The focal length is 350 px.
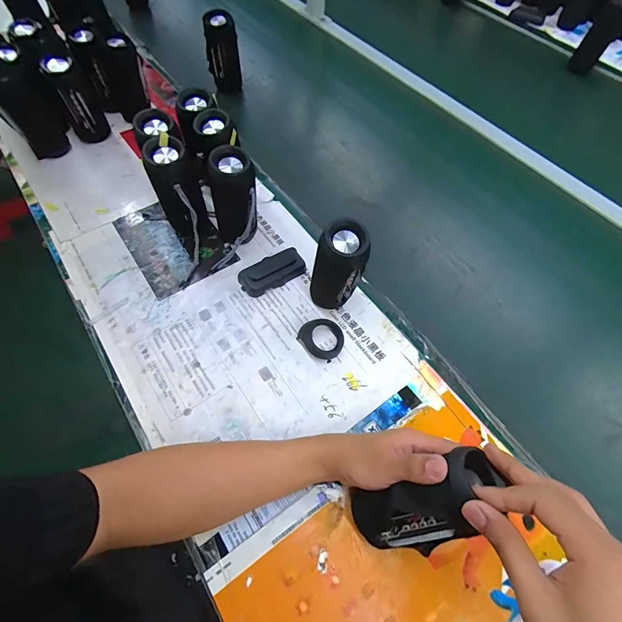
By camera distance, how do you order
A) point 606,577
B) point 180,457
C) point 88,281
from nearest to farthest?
point 606,577, point 180,457, point 88,281

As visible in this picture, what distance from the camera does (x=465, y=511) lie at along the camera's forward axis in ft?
0.893

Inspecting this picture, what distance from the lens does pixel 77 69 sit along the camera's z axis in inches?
25.78

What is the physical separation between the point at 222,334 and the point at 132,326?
0.135m

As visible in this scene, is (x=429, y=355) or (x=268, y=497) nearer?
(x=268, y=497)

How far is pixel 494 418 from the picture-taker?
0.466m

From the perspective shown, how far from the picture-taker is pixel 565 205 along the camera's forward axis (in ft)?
2.259

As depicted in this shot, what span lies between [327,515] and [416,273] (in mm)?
409

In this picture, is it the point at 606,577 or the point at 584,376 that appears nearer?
the point at 606,577

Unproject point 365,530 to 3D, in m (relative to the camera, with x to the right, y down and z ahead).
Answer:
(0.057, 0.231, 0.364)

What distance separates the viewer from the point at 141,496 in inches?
13.49

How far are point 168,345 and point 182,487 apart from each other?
21.3 centimetres

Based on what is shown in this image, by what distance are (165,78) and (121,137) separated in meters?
0.258

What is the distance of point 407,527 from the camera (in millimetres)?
329

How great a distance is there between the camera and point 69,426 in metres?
1.174

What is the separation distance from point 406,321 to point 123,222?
51.5cm

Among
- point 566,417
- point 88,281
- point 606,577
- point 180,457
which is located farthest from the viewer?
point 88,281

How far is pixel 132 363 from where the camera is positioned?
487 mm

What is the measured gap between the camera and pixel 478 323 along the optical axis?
22.36 inches

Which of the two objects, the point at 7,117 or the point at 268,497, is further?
the point at 7,117

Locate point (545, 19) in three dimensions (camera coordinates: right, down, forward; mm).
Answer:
(773, -961, 1144)

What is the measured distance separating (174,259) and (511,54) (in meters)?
1.262

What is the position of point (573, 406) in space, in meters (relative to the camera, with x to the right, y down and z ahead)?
(0.378, 0.138, 0.500)
